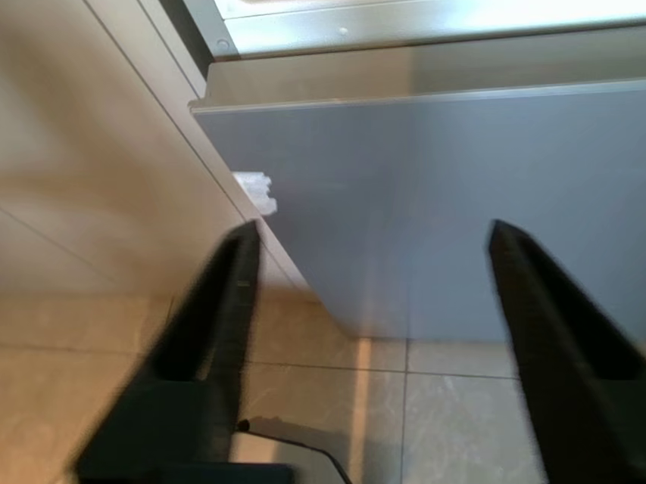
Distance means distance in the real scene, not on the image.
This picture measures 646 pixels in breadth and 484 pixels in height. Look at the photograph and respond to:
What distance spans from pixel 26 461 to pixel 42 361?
0.250 m

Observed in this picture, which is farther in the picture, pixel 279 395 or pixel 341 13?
pixel 279 395

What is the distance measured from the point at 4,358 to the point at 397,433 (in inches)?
42.43

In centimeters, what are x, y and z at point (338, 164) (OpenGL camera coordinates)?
(1.3, 7.6, -47.7)

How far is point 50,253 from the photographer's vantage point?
3.325ft

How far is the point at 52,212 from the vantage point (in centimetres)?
83.1

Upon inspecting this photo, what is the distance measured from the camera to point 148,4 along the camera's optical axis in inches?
17.12

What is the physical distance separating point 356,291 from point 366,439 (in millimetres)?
404

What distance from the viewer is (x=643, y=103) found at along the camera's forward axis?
369 millimetres

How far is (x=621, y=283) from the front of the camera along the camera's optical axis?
2.166 ft

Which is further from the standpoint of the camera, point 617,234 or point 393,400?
point 393,400

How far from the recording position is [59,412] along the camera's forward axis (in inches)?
48.46

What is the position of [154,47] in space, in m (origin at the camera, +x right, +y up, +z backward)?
(-0.163, 0.187, -0.475)

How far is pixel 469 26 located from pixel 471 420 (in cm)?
82.5

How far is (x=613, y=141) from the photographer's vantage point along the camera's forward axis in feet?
1.343

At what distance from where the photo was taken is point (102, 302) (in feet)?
4.365

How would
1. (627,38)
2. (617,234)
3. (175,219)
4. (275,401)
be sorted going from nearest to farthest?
(627,38), (617,234), (175,219), (275,401)
